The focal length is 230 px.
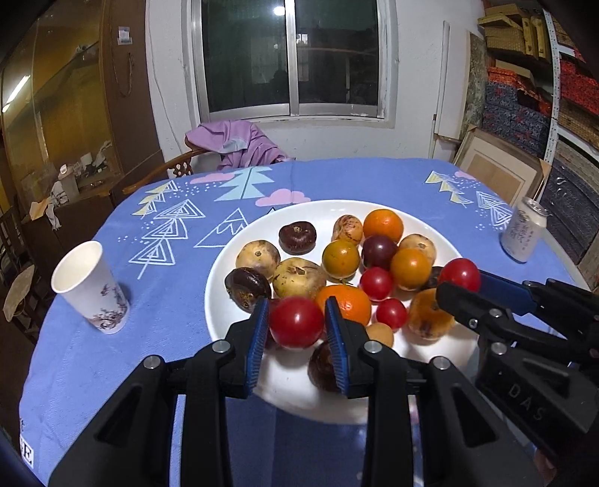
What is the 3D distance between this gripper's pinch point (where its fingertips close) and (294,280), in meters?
0.053

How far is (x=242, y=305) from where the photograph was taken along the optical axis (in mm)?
195

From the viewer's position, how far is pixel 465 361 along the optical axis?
0.389 feet

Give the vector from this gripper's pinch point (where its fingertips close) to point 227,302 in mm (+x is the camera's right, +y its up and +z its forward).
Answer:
(-61, -14, 66)

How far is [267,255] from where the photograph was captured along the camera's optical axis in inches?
8.56

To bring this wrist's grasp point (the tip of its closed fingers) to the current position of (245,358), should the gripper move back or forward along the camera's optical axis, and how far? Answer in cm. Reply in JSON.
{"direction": "back", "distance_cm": 5.6}

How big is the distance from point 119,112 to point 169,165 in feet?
1.279

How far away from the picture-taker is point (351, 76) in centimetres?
106.2

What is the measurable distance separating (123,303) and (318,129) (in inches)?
49.48

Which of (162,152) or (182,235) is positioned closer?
(182,235)

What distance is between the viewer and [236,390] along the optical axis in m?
0.063

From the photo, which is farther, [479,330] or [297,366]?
[297,366]

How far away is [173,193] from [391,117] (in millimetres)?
1285

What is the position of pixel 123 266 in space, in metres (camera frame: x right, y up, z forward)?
(-0.246, -0.028, 0.261)

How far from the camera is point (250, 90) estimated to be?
1.111m

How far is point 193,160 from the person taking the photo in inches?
45.66

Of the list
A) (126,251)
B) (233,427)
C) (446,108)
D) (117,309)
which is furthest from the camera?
(446,108)

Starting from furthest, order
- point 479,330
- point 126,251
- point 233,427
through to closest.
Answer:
1. point 126,251
2. point 233,427
3. point 479,330

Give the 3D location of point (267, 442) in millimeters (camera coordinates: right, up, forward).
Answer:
(-20, -138, 119)

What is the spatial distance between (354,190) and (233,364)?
1.194 feet

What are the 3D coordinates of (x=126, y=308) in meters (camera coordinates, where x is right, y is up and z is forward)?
(-0.187, -0.068, 0.197)

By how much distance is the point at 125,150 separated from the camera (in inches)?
31.06

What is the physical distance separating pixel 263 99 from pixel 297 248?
1.269m

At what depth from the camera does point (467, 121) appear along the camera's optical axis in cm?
103.0

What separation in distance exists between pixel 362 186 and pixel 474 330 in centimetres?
34.6

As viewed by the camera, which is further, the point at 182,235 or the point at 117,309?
the point at 182,235

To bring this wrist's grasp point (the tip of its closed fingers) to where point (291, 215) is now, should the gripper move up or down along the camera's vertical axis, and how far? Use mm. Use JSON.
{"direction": "up", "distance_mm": 74}
